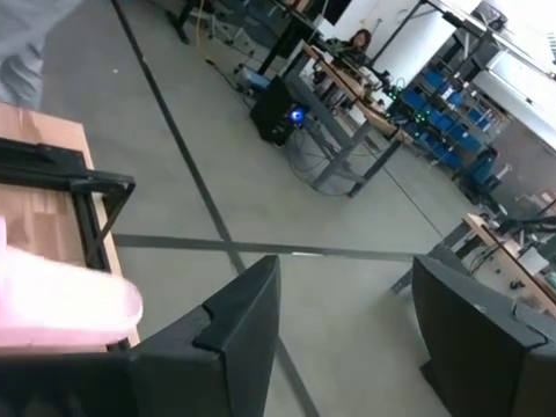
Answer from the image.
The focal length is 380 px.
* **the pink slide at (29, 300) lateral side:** left
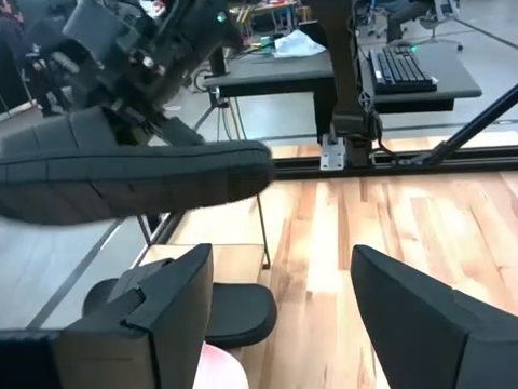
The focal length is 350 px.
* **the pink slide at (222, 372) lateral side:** left
